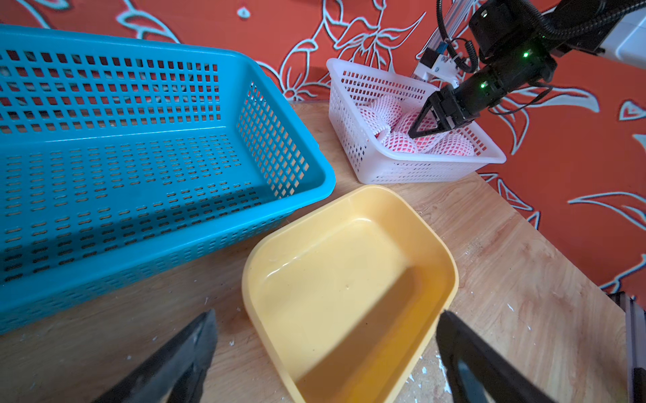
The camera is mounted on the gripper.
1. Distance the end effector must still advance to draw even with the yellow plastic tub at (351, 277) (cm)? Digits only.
15.4
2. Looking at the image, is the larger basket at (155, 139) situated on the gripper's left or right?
left
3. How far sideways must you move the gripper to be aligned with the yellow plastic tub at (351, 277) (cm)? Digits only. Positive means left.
-3.1
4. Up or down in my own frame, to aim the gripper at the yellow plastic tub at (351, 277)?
down
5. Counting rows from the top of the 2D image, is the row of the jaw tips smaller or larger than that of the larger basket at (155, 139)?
larger
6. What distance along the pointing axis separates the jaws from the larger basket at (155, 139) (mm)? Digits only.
250
